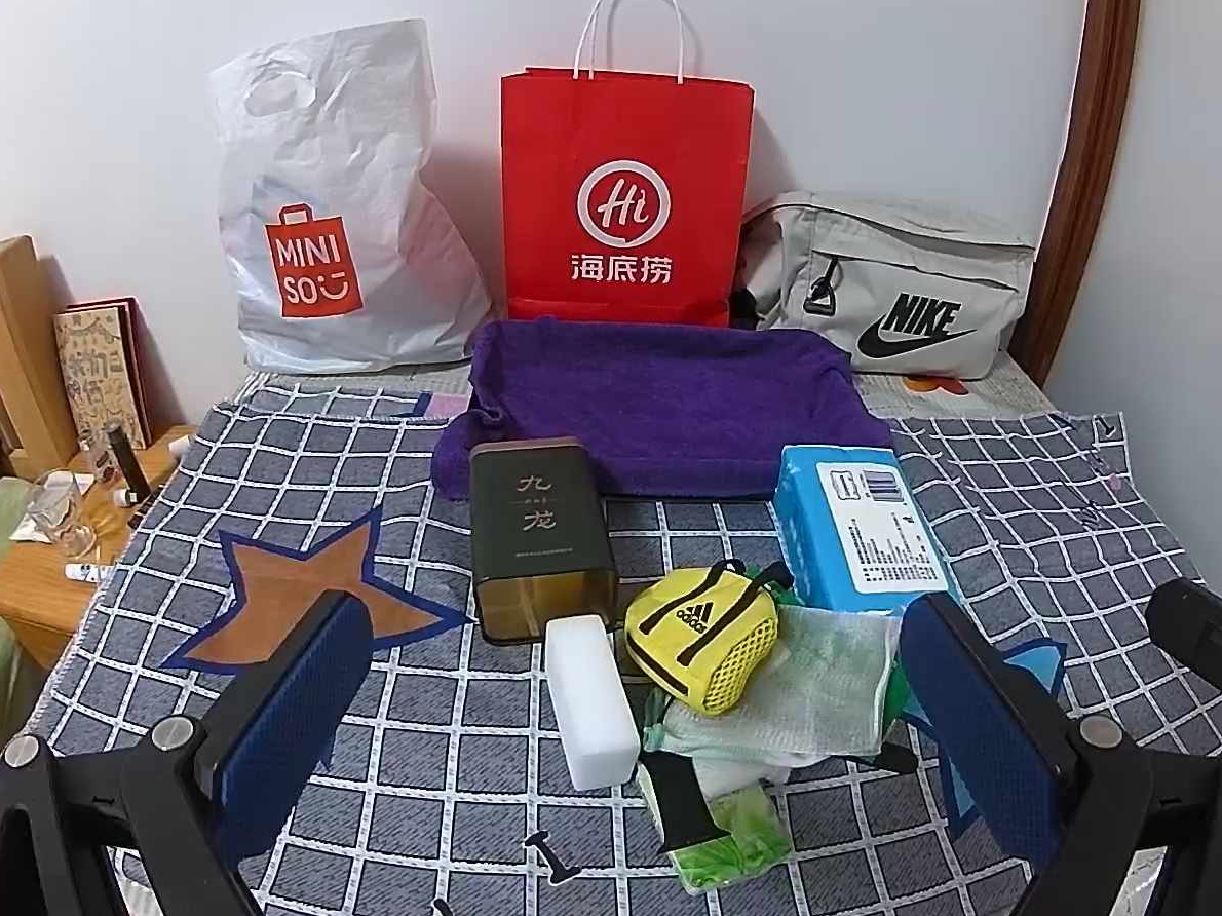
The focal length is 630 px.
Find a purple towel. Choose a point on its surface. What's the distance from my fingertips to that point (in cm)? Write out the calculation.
Where the fingertips would meet: pixel (636, 581), depth ~ 13.1 cm
Purple towel: pixel (679, 410), depth ~ 55.9 cm
Ahead = object depth - fingertip depth = 55.9 - 13.1 = 42.8 cm
Right of the fingertips ~ 3.7 cm
Down from the fingertips ~ -4.1 cm
Straight-line distance = sqrt(ahead**2 + right**2 + down**2) = sqrt(42.8**2 + 3.7**2 + (-4.1)**2) = 43.2 cm
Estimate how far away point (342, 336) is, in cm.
52.4
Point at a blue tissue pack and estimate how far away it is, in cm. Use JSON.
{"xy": [862, 548], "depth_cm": 36.0}
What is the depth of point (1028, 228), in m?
0.725
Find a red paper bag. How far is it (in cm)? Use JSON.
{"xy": [622, 174], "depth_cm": 54.0}
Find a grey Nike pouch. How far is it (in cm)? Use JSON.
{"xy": [918, 290], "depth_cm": 60.3}
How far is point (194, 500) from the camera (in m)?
0.408
